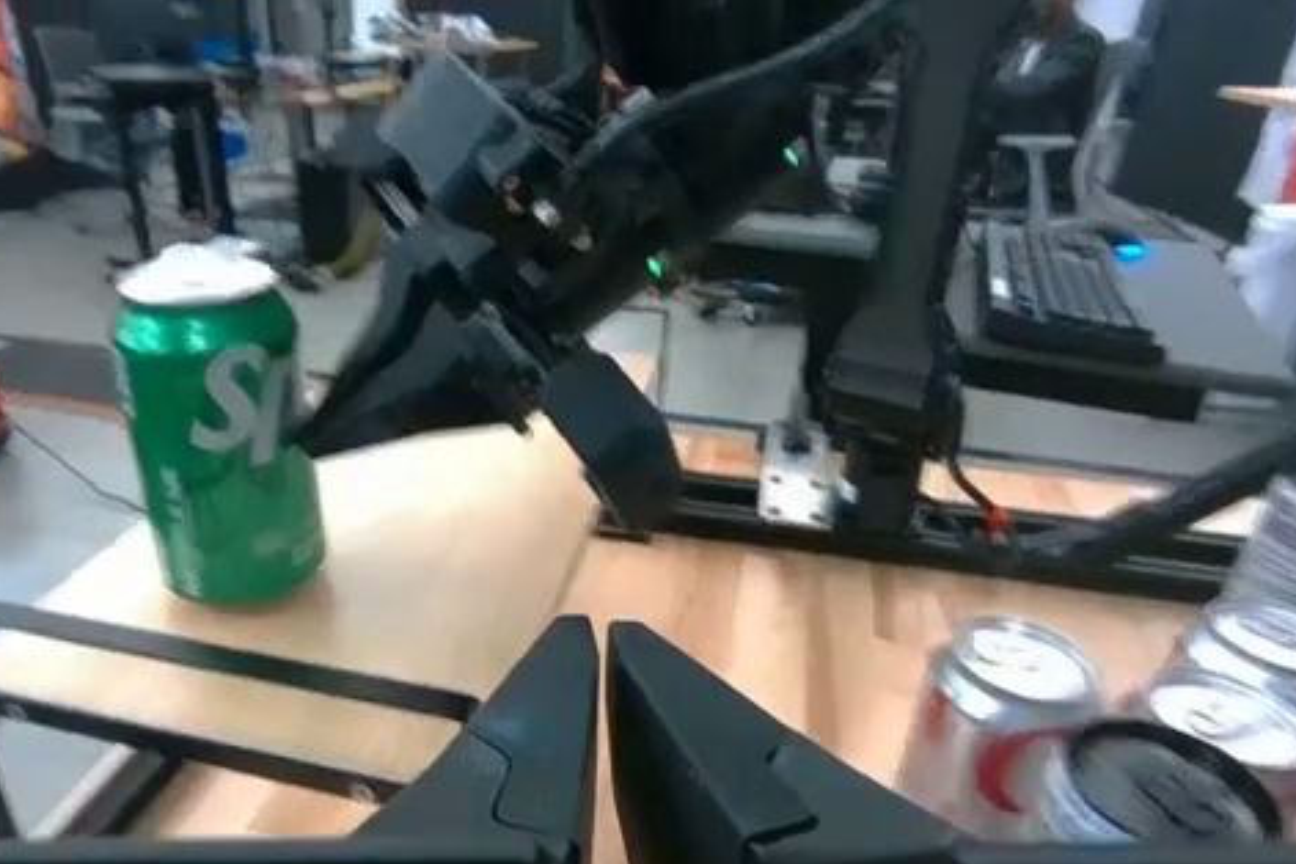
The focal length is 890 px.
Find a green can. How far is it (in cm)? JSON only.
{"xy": [218, 425], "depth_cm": 30.9}
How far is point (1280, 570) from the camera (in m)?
0.428
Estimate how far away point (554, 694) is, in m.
0.082
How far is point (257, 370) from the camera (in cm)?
30.8
